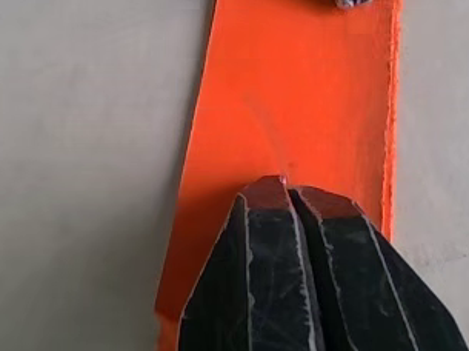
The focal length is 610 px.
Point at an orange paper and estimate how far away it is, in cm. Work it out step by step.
Location: (299, 82)
Edges: (197, 105), (394, 141)
Apparent size = √((394 − 197)² + (141 − 105)²) = 200 px
Real size ≈ 3.7 cm
Depth = focal length × real size ÷ apparent size = 610 × 3.7 ÷ 200 = 11.3 cm
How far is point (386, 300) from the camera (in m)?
0.067
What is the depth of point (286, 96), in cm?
11.4
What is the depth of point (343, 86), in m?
0.114
